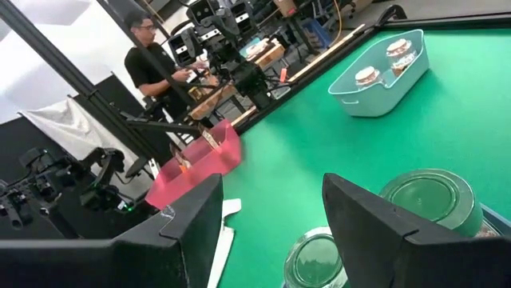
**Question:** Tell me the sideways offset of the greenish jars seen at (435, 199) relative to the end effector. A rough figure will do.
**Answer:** right by 8 cm

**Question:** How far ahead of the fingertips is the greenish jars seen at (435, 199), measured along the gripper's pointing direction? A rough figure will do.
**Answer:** 1 cm

